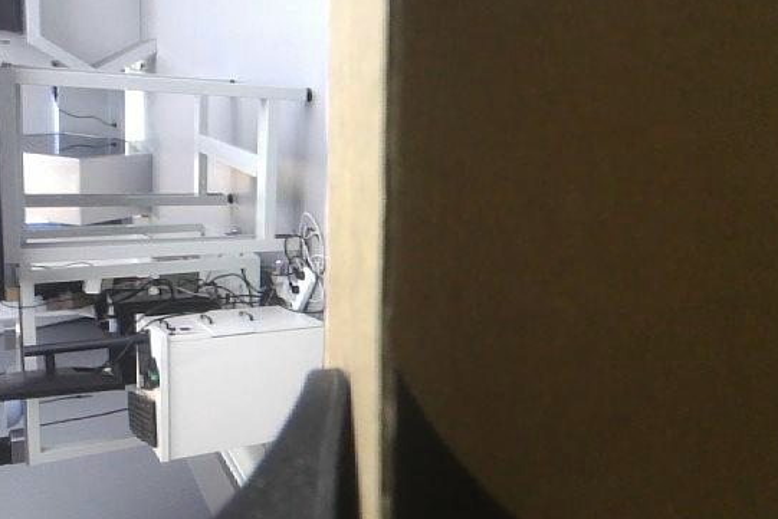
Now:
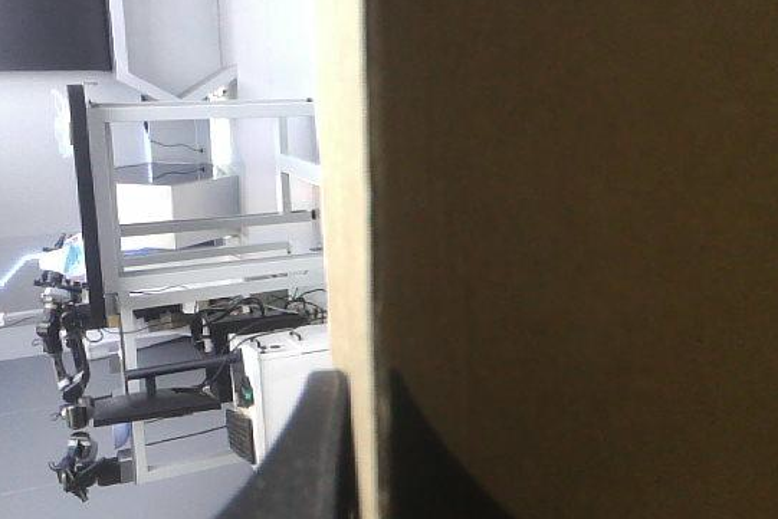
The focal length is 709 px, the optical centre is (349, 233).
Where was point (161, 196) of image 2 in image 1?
[68, 168]
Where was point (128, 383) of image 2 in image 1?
[25, 359]
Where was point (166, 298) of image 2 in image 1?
[69, 274]
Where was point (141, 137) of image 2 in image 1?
[50, 105]
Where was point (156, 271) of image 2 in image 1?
[60, 244]
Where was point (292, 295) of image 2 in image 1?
[204, 279]
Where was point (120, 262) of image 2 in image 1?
[22, 233]
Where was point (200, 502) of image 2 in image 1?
[94, 485]
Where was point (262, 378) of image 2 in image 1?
[169, 360]
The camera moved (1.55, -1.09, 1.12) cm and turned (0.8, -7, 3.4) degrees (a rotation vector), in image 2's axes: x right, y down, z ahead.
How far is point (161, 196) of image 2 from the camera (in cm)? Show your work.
Match in image 1: (68, 168)
Lens distortion: small
Corrected for the turn = (68, 168) rotated by (-0.8, 7, -3.4) degrees = (161, 194)
Parallax in y = 194 - 196 = -2 px, too small to triangulate
Estimated depth ≈ 520.6 cm
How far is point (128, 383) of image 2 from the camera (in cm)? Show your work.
Match in image 1: (25, 359)
Lens distortion: small
Corrected for the turn = (25, 359) rotated by (-0.8, 7, -3.4) degrees = (132, 379)
Parallax in x = 132 - 128 = 4 px, too small to triangulate
Estimated depth ≈ 262.0 cm
